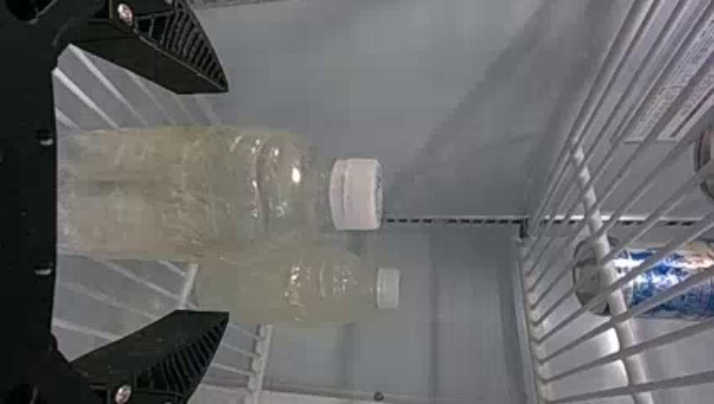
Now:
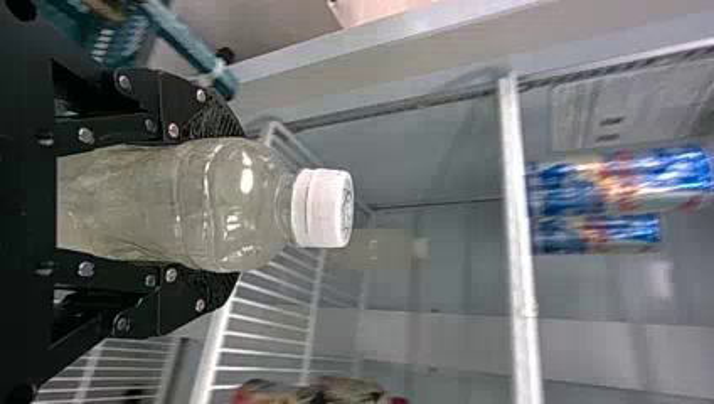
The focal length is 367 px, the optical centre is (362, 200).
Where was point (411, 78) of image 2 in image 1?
out of view
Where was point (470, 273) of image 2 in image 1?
[439, 333]
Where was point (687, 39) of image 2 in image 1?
out of view
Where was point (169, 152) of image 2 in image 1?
moved
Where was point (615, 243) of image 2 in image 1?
out of view
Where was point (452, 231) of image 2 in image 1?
[411, 265]
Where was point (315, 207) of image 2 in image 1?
moved
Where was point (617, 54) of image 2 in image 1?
out of view
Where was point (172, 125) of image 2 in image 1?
moved
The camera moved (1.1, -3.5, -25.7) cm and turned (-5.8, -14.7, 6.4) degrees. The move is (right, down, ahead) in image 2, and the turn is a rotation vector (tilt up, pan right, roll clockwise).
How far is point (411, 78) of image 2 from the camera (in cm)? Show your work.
Same point in image 1: out of view, so can't triangulate
Estimated depth ≈ 38.3 cm
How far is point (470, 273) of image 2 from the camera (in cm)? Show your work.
Same point in image 1: (439, 333)
Lens distortion: small
Without the rotation = (439, 333) rotated by (5.8, 14.7, -6.4) degrees = (555, 288)
Parallax in x = 555 - 470 = 85 px
Pixels from centre = 555 - 362 = 193 px
Depth = (focal length × move right - pixels from centre × move ahead) / parallax = (367 × 1.1 - 193 × (-25.7)) / 85 = (403.7 - (-4960.1)) / 85 = 5363.8 / 85 = 63.1 cm
